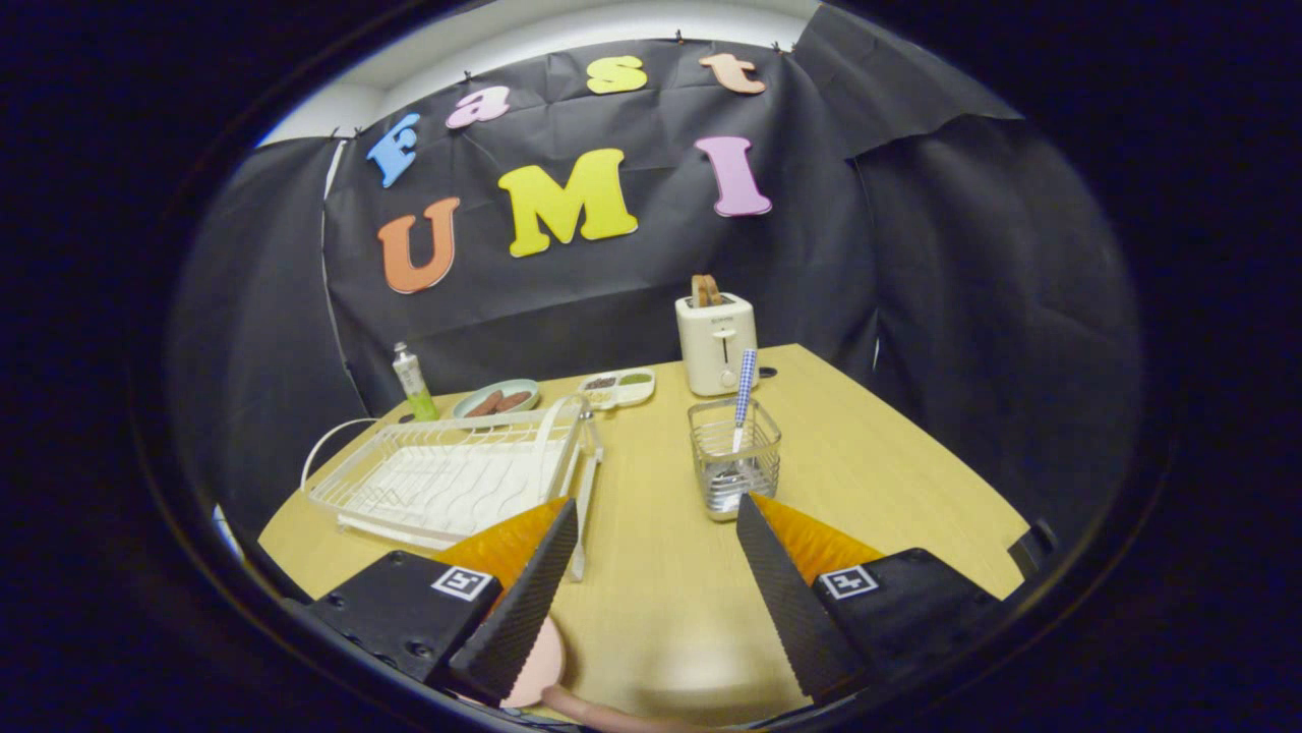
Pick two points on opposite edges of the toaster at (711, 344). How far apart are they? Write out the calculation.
Physical span ≈ 12.5 cm
Edges: (682, 348), (755, 339)
Apparent span = √((755 - 682)² + (348 - 339)²) = 74 px
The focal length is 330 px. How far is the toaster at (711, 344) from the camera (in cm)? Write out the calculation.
Distance = focal length · physical span / apparent span = 330 · 12.5 / 74 = 55.7 cm
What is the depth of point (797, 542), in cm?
9.3
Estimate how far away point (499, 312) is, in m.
0.792
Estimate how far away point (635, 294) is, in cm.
80.9
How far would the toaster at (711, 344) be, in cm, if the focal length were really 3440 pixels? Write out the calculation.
Distance = focal length · physical span / apparent span = 3440 · 12.5 / 74 = 581.1 cm
